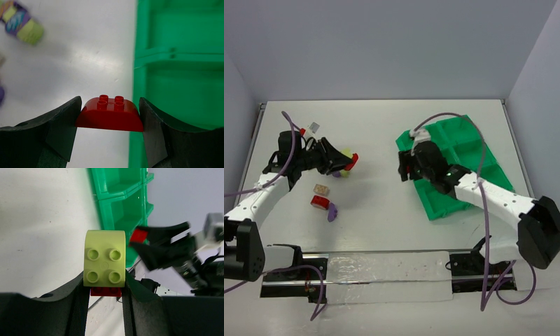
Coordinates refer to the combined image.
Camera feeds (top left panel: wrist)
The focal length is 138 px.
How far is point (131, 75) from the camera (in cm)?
27.5
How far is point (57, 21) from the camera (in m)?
0.312
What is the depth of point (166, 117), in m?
0.089
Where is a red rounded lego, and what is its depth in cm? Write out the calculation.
Pixel: (109, 115)
Endpoints: (81, 110), (139, 114)
Apparent size = √((139 - 81)² + (114 - 110)²) = 58 px
Physical size ≈ 5.1 cm
Depth = focal length × physical size / apparent size = 138 × 5.1 / 58 = 12.1 cm
